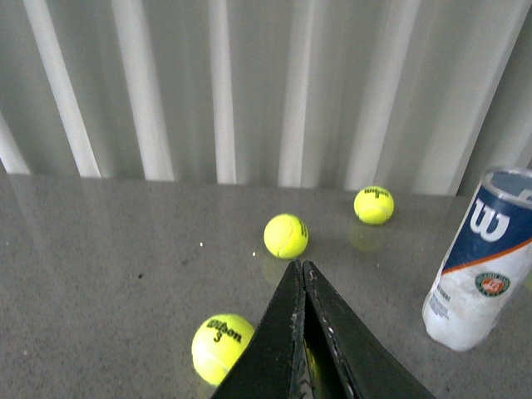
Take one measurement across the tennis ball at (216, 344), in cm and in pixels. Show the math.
True size ≈ 6.4 cm
Edges: (197, 371), (238, 316)
Size in pixels = √((238 - 197)² + (371 - 316)²) = 69 px
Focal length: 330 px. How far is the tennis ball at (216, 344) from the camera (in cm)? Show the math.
Distance = focal length × true size / size in pixels = 330 × 6.4 / 69 = 30.6 cm
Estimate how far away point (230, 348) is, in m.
0.31
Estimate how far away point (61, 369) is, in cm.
34.6
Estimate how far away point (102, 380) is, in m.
0.34
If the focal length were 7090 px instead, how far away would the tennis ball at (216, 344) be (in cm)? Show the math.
Distance = focal length × true size / size in pixels = 7090 × 6.4 / 69 = 657.6 cm
